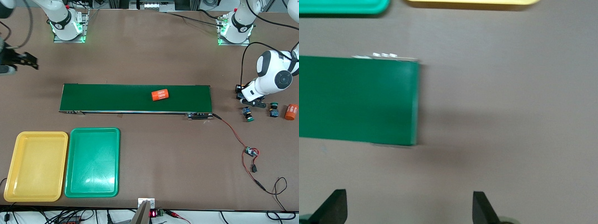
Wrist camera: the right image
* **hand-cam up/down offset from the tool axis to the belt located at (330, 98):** Up: 6.9 cm.
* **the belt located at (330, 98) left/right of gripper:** Left.
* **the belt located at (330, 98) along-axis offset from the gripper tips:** 22.5 cm.
